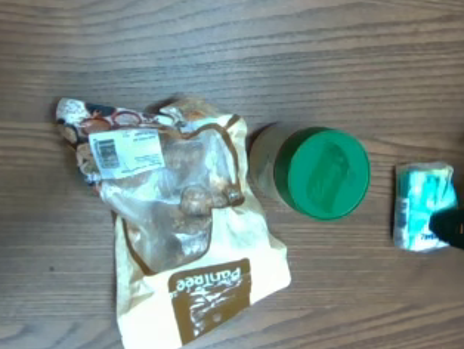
Where along the depth axis is the jar lid at pixel <321, 163>, counting from the camera? -> 341 millimetres
the jar lid at pixel <321, 163>, width -> 69 millimetres
Not the length, the width: how wide is the white barcode label at pixel <124, 148>? -> 33 millimetres
Depth to the white barcode label at pixel <124, 148>, please. -> 346 millimetres
So how long's the white barcode label at pixel <124, 148>? -> 48 millimetres
